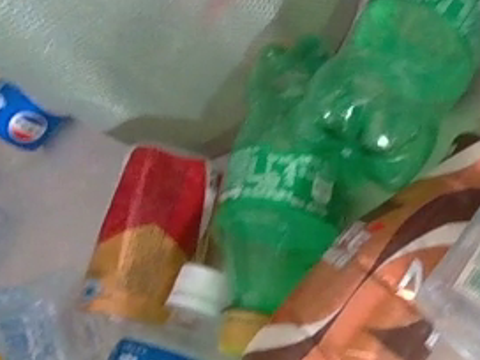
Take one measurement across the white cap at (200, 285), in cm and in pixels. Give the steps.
Physical size ≈ 2.1 cm
Opposite edges: (195, 311), (205, 266)
Apparent size = √((205 - 195)² + (311 - 266)²) = 46 px
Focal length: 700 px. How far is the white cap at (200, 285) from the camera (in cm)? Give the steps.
Distance from the camera = focal length · physical size / apparent size = 700 · 2.1 / 46 = 32.0 cm
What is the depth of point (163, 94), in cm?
37.9
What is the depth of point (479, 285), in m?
0.223
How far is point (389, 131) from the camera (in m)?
0.279
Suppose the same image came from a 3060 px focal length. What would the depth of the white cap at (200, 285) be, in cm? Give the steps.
Distance from the camera = focal length · physical size / apparent size = 3060 · 2.1 / 46 = 139.7 cm
